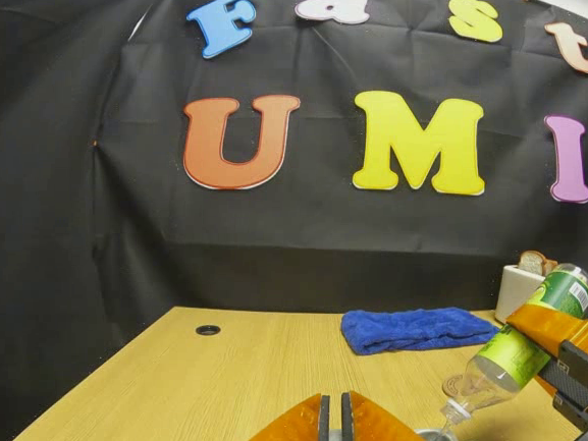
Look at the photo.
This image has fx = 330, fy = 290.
**Question:** Is pixel (x=475, y=250) less than 200 cm away from where the picture was taken?
**Answer:** yes

**Question:** I need to know which is nearer the camera, pixel (x=381, y=38) or pixel (x=152, y=411).
**Answer:** pixel (x=152, y=411)

**Question:** Which of pixel (x=452, y=234) and pixel (x=218, y=40) is the camera farther from?
**Answer:** pixel (x=218, y=40)

**Question:** What is the depth value of pixel (x=566, y=223)? (Unit: centimetres) No need to be exact.
**Answer:** approx. 66 cm

**Question:** Estimate depth: pixel (x=176, y=338). (Unit: centimetres) No need to be exact.
**Answer:** approx. 58 cm

